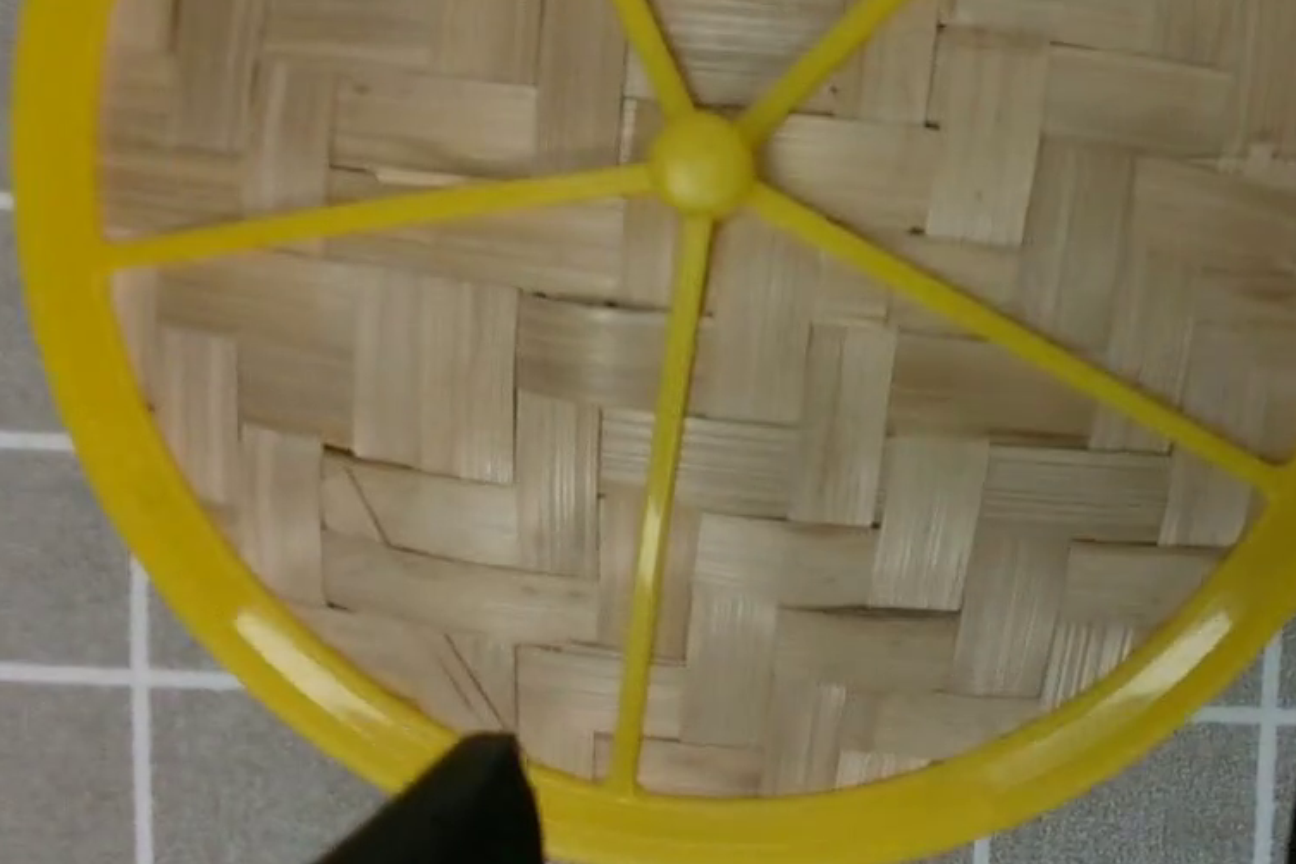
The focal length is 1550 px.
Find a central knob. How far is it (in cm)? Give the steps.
Pixel: (706, 162)
Edge pixels: (664, 127), (739, 202)
Apparent size = √((739 - 664)² + (202 - 127)²) = 106 px
True size ≈ 1.3 cm
Distance from the camera = focal length × true size / apparent size = 1550 × 1.3 / 106 = 19.0 cm
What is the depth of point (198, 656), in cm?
25.3
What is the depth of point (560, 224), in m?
0.214
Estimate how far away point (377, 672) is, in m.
0.228
